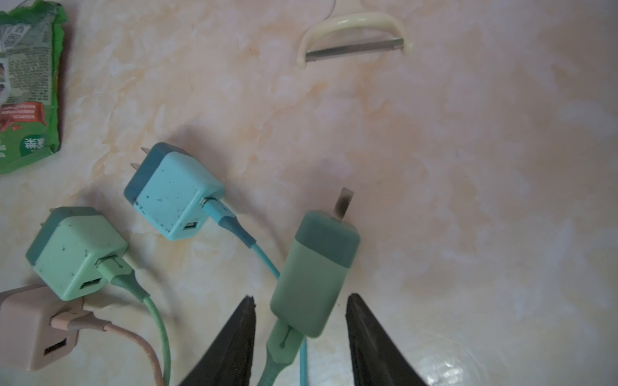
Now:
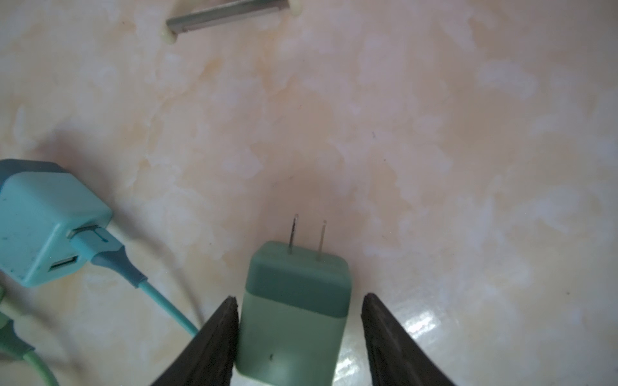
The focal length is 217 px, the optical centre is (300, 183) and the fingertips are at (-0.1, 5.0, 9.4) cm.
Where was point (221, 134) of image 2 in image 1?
[321, 141]
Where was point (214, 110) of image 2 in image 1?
[317, 121]
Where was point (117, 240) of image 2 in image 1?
[230, 211]
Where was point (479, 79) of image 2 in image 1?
[560, 116]
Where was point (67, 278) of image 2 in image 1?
[180, 242]
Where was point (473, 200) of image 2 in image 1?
[551, 222]
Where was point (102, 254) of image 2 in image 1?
[226, 218]
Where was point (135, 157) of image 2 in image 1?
[246, 152]
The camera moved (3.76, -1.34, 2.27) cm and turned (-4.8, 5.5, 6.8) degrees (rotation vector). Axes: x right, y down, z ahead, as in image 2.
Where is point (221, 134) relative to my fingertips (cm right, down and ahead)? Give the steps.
Match in image 1: (321, 141)
Lens distortion: small
With the camera's turn undone = (321, 141) rotated by (4.8, -5.5, -6.8) degrees = (294, 121)
Parallax in x = 294 - 221 = 73 px
Pixels from centre = 294 - 300 = -6 px
Depth = (focal length * move right - pixels from centre * move ahead) / parallax = (217 * 3.76 - (-6) * 2.27) / 73 = (815.92 - (-13.62)) / 73 = 829.54 / 73 = 11.4 cm
Right of the camera ≈ -4.1 cm
Down from the camera ≈ -2.4 cm
Offset = (right, down, depth) - fingertips = (-4.1, -2.4, 11.4) - (-0.1, 5.0, 9.4) = (-4.0, -7.4, 2.0) cm
Would the fingertips close on that exact spot? no
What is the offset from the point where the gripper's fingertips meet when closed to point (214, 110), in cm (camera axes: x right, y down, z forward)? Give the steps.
Match in image 1: (317, 121)
Lens distortion: small
With the camera's turn undone = (317, 121) rotated by (4.8, -5.5, -6.8) degrees = (288, 101)
Parallax in x = 288 - 214 = 74 px
Pixels from centre = 288 - 300 = -12 px
Depth = (focal length * move right - pixels from centre * move ahead) / parallax = (217 * 3.76 - (-12) * 2.27) / 74 = (815.92 - (-27.24)) / 74 = 843.16 / 74 = 11.4 cm
Right of the camera ≈ -4.5 cm
Down from the camera ≈ -3.6 cm
Offset = (right, down, depth) - fingertips = (-4.5, -3.6, 11.4) - (-0.1, 5.0, 9.4) = (-4.4, -8.6, 2.0) cm
Would the fingertips close on that exact spot? no
